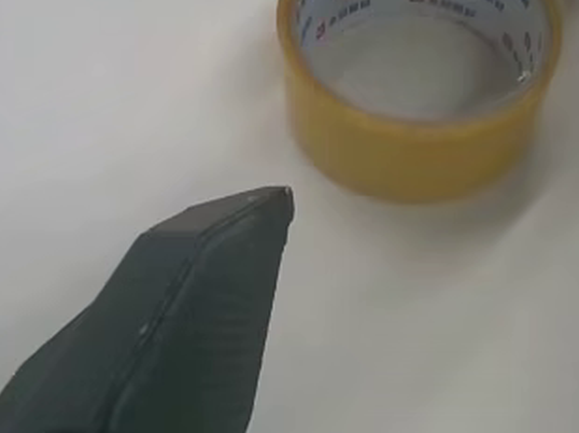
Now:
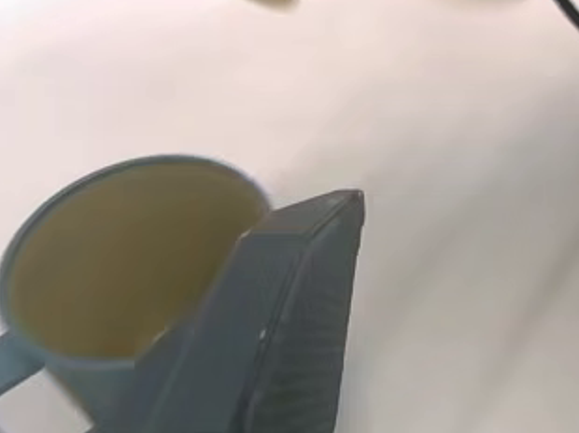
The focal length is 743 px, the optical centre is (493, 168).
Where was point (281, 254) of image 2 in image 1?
on the gripper
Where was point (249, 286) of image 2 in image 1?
on the gripper
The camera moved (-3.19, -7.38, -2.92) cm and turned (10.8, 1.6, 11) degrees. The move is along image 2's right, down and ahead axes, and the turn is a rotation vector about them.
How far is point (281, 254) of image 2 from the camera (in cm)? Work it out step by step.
Match in image 1: it moves with the camera, so can't triangulate
Depth by eye: about 7.5 cm
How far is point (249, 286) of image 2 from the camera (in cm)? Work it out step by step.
Match in image 1: it moves with the camera, so can't triangulate
Depth by eye: about 7.1 cm
